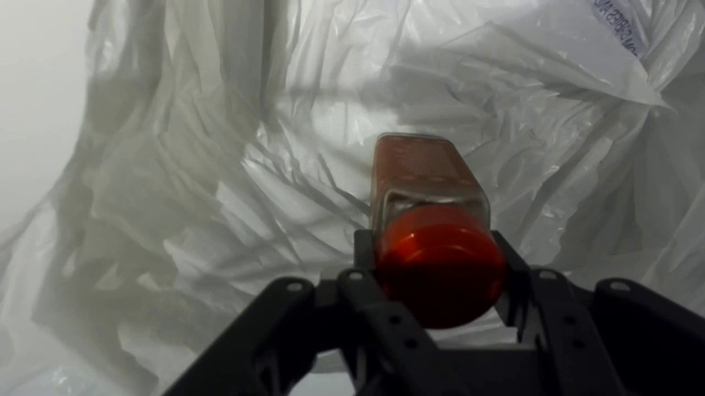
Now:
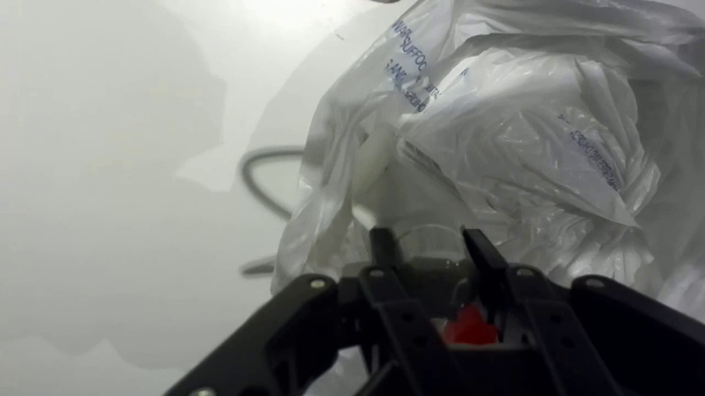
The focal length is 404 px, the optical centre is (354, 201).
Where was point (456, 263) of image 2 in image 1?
moved
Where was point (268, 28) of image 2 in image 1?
out of view
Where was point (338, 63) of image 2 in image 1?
out of view
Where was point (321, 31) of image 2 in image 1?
out of view
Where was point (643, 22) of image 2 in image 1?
out of view
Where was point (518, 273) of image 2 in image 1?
on the gripper
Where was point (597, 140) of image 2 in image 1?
out of view
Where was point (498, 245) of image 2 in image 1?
[463, 149]
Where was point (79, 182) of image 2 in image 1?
out of view
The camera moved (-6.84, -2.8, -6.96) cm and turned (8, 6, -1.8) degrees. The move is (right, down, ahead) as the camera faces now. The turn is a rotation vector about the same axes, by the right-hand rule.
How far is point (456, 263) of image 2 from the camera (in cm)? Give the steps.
In image 1: it moved, so can't triangulate
Depth ≈ 15.0 cm
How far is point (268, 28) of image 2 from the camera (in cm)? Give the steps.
In image 1: out of view, so can't triangulate
Depth ≈ 25.3 cm
